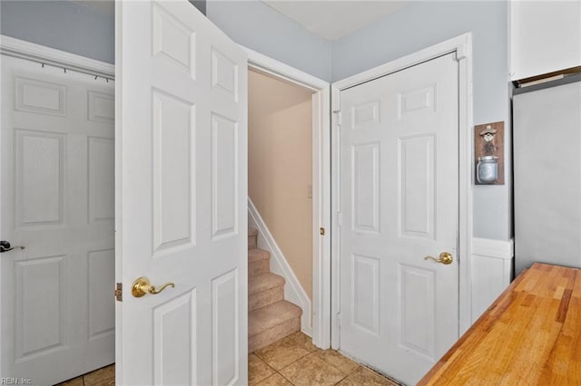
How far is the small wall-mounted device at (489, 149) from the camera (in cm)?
137.0
